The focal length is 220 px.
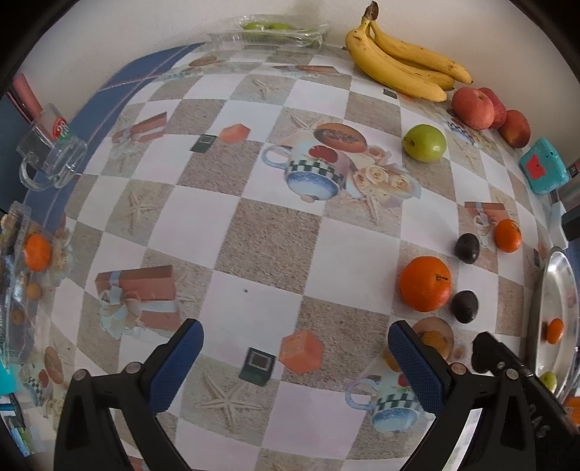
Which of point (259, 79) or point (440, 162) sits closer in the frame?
point (440, 162)

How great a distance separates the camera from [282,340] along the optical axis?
142 millimetres

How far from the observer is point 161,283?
14.9 cm

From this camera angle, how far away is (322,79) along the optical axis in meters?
0.220

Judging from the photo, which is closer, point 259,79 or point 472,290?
point 472,290

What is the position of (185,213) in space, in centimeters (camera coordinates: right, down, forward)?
(-8.9, -3.4, 16.6)

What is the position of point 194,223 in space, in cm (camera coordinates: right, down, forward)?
(-7.9, -2.5, 16.4)

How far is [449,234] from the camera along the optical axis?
0.552ft

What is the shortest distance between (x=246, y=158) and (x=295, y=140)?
0.160ft

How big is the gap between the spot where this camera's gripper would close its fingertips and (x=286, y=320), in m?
0.019

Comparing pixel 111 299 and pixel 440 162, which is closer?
pixel 111 299

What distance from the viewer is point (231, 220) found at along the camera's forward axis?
165mm

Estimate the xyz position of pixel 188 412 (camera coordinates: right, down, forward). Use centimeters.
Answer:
(-7.9, 11.9, 12.3)

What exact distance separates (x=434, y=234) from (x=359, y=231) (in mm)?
73

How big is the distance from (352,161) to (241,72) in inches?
8.22

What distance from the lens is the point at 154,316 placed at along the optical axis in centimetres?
14.2

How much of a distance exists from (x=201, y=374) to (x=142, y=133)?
267 millimetres

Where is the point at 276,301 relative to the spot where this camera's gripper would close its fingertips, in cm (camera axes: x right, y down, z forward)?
(-1.1, -0.3, 1.9)

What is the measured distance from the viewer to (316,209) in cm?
17.0

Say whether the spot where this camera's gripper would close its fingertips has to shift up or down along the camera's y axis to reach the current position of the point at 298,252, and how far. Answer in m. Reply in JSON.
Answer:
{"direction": "up", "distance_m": 0.036}

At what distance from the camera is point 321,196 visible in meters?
0.173

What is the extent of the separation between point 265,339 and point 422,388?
0.337 ft

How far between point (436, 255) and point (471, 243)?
3.6 cm

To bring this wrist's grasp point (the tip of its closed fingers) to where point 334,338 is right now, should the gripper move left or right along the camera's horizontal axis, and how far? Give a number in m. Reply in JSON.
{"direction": "right", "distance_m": 0.028}

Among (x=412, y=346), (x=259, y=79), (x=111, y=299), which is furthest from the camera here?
(x=259, y=79)

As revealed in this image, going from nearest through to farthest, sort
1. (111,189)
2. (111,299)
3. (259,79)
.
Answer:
(111,299) < (111,189) < (259,79)

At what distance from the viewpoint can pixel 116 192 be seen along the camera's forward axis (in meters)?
0.172
